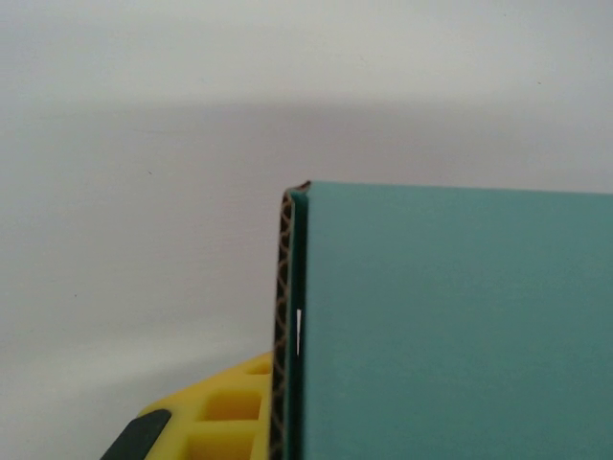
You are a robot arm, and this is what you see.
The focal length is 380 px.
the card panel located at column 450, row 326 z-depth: 0.057 m
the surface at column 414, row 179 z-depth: 0.272 m
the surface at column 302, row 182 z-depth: 0.249 m
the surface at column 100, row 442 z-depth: 0.178 m
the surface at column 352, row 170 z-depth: 0.262 m
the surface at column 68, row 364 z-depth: 0.185 m
